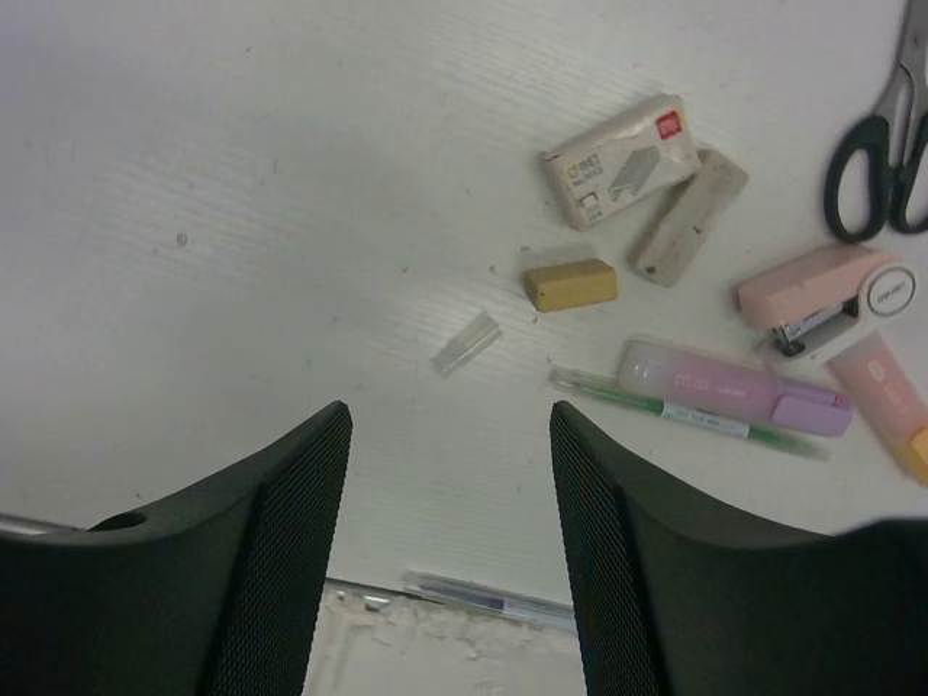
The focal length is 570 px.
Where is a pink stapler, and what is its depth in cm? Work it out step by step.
Location: (819, 303)
Opposite edges: (811, 254), (851, 346)
Span in the image = √((851 - 811)² + (346 - 254)²) = 100 px
Real span ≈ 4.3 cm
Depth = focal length · real span / span in the image = 570 · 4.3 / 100 = 24.5 cm
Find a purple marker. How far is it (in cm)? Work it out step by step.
Location: (656, 370)
Opposite edges: (729, 416), (742, 367)
Span in the image = √((742 - 729)² + (416 - 367)²) = 51 px
Real span ≈ 2.4 cm
Depth = focal length · real span / span in the image = 570 · 2.4 / 51 = 26.8 cm
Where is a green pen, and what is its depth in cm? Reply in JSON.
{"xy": [601, 387], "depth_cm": 26.1}
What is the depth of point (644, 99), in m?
0.219
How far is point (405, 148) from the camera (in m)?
0.216
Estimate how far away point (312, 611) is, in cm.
11.6
